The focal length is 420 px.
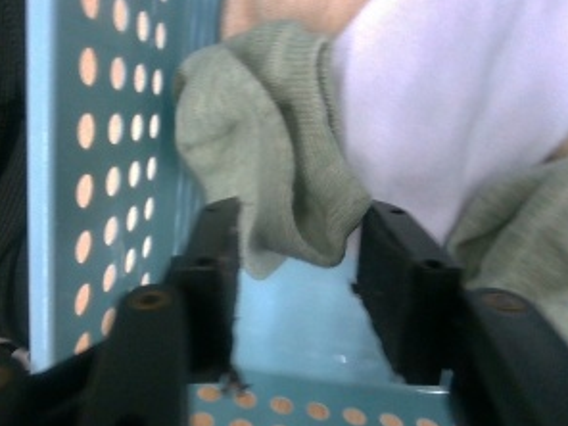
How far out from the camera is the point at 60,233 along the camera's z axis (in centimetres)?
9.5

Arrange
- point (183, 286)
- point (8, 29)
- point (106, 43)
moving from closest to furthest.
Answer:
point (183, 286) → point (106, 43) → point (8, 29)

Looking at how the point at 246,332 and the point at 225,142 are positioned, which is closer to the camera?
the point at 225,142

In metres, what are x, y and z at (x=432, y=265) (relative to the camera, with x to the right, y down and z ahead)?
(0.027, 0.010, 0.077)

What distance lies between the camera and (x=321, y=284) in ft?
0.584

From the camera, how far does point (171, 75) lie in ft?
0.493

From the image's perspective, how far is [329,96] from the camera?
0.346 ft

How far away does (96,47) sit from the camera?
98 millimetres

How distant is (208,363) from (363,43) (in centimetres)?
10.2

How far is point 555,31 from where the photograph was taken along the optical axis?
139mm

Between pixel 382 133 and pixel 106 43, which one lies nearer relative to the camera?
pixel 106 43

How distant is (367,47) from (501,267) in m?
0.081

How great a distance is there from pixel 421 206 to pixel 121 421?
0.368 feet

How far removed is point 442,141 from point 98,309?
0.117m

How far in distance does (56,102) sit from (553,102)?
5.79 inches

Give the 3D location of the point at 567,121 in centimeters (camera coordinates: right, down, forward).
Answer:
(9.3, -3.0, 14.2)

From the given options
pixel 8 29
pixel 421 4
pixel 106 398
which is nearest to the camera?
pixel 106 398

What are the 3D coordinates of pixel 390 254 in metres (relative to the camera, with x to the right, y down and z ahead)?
(0.021, 0.008, 0.085)

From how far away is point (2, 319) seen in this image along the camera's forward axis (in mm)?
242

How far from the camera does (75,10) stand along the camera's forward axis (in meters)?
0.088

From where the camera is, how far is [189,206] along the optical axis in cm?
17.0

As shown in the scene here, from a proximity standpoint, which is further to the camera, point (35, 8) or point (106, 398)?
point (35, 8)
